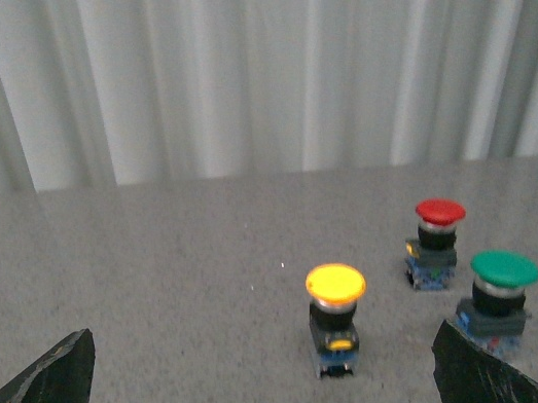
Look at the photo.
When the red-capped button at (437, 211) and the green-capped button at (501, 267) are compared by distance to the fingertips, the closer is the green-capped button.
The yellow button at (332, 283) lies to the gripper's right.
The remaining forward travel before the fingers are even with the yellow button at (332, 283) is 14.8 cm.
